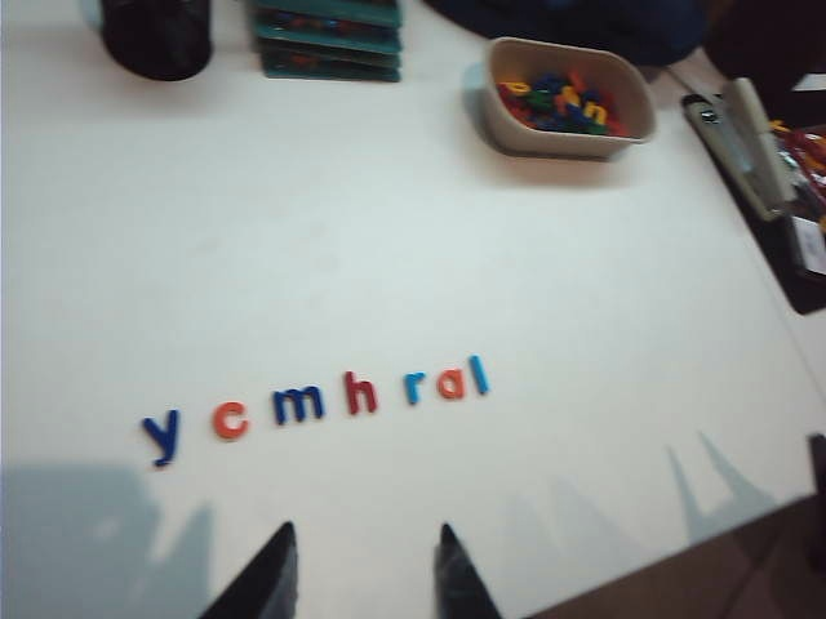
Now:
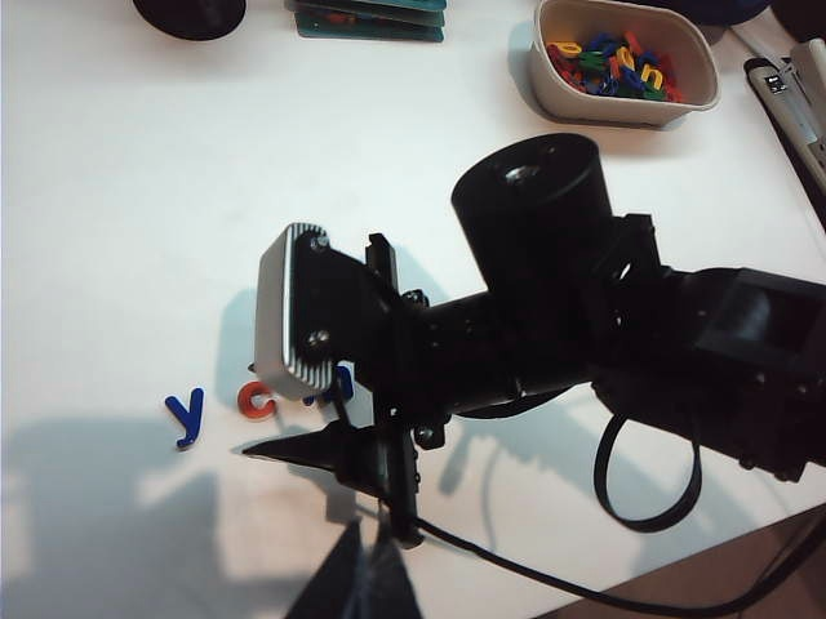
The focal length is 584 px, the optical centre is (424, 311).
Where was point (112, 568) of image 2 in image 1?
[91, 587]
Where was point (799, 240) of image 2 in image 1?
[736, 260]
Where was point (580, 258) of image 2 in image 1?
moved
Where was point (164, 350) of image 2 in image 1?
[139, 374]
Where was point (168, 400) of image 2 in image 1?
[145, 421]
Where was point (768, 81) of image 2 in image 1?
[703, 116]
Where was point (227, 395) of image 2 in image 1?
[202, 416]
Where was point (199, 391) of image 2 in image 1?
[174, 412]
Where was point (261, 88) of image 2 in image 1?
[231, 125]
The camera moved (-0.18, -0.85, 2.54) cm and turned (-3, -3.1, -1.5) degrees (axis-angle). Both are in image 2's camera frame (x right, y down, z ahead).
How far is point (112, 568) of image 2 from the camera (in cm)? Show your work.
Same point in image 1: (91, 587)
Lens distortion: small
Corrected for the turn = (91, 587) rotated by (3, 3.1, 1.5) degrees = (132, 535)
Disparity in y = 535 − 568 = -33 px
Pixels from centre = 535 − 311 = 224 px
Depth = (focal length × move down − pixels from centre × move ahead) / disparity = (584 × (-0.85) − 224 × 2.54) / (-33) = (-496.4 − 568.96) / (-33) = -1065.36 / (-33) = 32.3 cm
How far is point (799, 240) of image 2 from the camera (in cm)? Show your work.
Same point in image 1: (736, 260)
Lens distortion: small
Corrected for the turn = (736, 260) rotated by (3, 3.1, 1.5) degrees = (782, 236)
Disparity in x = 782 − 799 = -17 px
Pixels from centre = 782 − 424 = 358 px
Depth = (focal length × move right − pixels from centre × move ahead) / disparity = (584 × (-0.18) − 358 × 2.54) / (-17) = (-105.12 − 909.32) / (-17) = -1014.44 / (-17) = 59.7 cm
